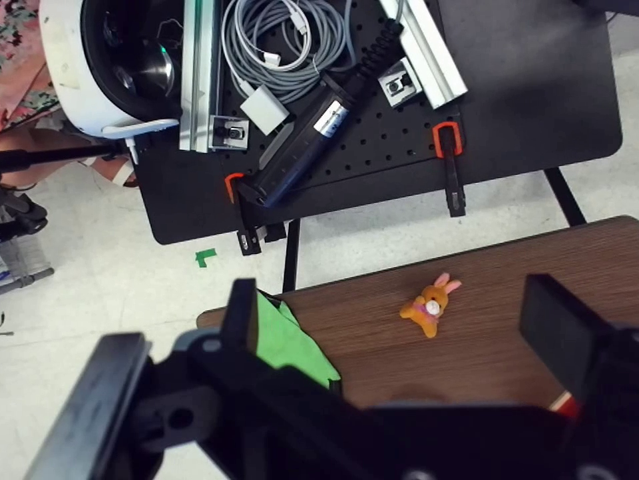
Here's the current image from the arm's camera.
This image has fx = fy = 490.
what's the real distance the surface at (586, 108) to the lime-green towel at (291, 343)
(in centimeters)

About 49.6 cm

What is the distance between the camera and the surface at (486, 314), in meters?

About 0.653 m

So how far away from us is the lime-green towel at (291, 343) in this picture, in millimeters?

About 749 mm

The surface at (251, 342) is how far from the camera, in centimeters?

About 13.6 cm

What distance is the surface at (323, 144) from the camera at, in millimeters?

About 569 mm

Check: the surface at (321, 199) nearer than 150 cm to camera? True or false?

True

